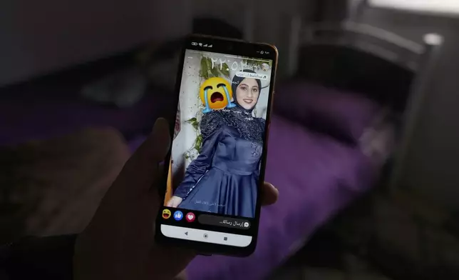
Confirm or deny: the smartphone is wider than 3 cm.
Yep
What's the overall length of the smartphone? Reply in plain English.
Maybe 16.0 cm.
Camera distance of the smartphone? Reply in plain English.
Somewhere near 48.5 cm.
